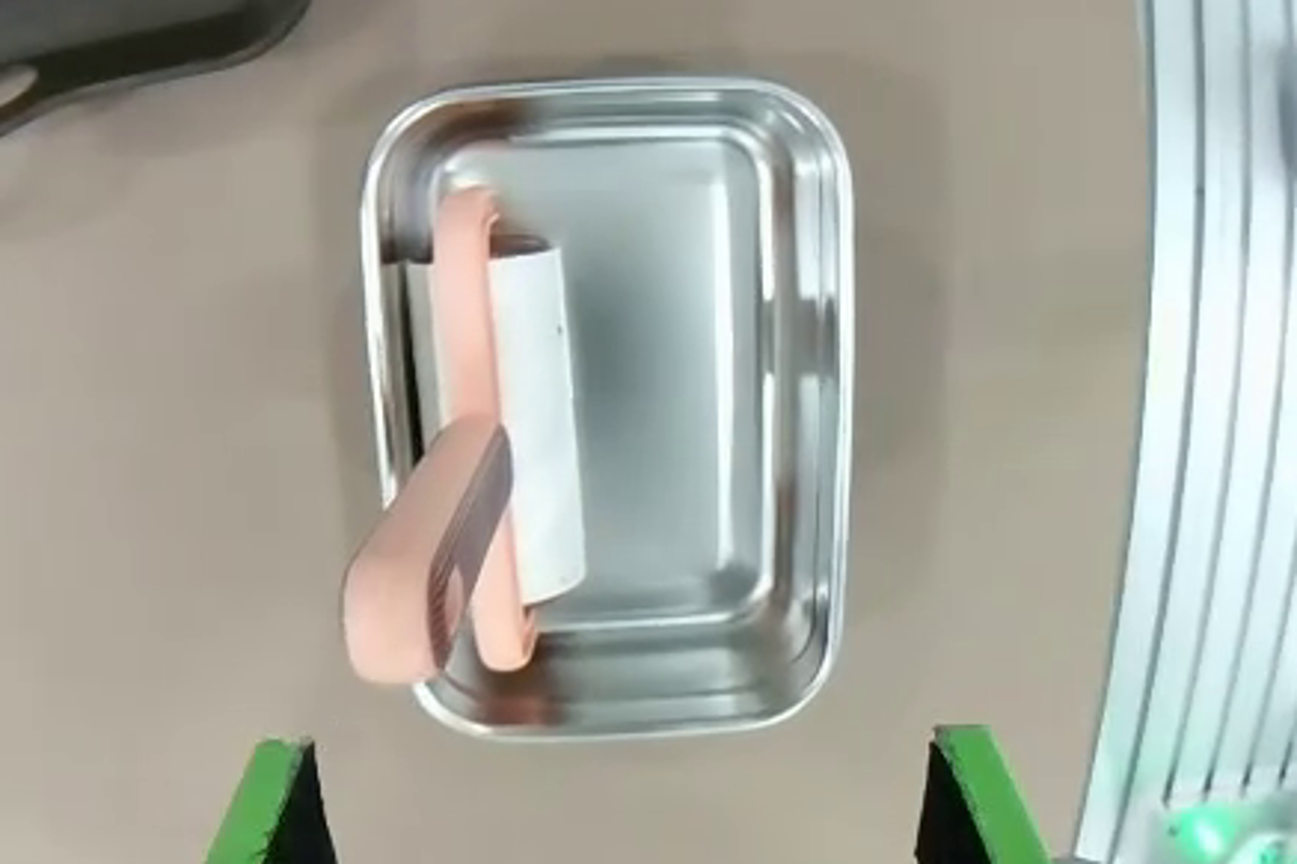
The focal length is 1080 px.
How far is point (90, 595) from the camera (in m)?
0.36
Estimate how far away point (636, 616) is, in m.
0.36
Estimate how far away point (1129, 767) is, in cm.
56.0
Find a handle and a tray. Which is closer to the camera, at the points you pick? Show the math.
Handle: pixel (411, 580), depth ≈ 18.0 cm
Tray: pixel (693, 200), depth ≈ 32.5 cm
Comparison: 18.0 < 32.5
Closer to the camera: handle
